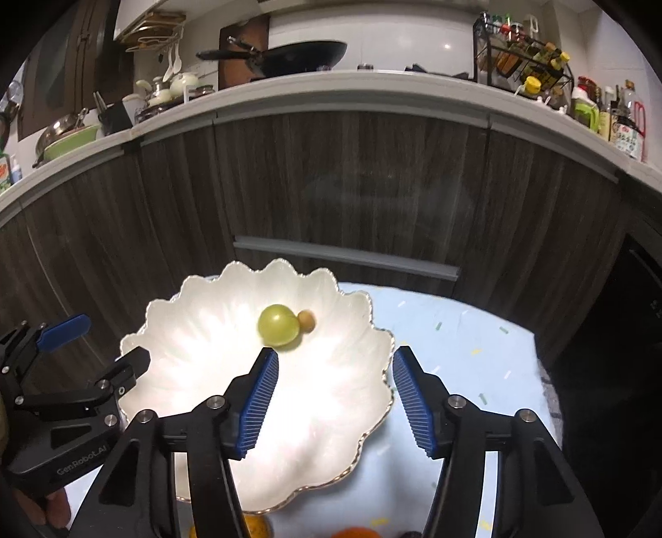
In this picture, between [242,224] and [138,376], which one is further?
[242,224]

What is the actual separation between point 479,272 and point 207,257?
30.20 inches

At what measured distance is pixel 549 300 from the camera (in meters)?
0.466

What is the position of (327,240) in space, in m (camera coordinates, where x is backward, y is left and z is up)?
(-0.591, 0.007, 0.066)

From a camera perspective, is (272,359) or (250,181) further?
(250,181)

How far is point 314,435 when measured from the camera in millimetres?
199

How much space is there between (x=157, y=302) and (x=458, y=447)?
1.065ft

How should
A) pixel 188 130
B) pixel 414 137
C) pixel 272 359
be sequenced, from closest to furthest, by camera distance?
1. pixel 272 359
2. pixel 414 137
3. pixel 188 130

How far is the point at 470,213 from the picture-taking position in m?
0.449

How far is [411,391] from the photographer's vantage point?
0.087 metres

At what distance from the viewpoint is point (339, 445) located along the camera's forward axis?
172 mm

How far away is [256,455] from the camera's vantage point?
0.589 ft

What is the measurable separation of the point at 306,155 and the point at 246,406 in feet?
1.655

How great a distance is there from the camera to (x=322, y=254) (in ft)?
1.970

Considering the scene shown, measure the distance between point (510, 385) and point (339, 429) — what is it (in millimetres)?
205

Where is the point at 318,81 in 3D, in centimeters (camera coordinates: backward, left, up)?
(-37.9, 2.4, 34.5)

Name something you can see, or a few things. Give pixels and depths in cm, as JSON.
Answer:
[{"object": "tabletop", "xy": [456, 343], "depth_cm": 28.9}]

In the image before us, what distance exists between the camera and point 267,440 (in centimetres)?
19.5
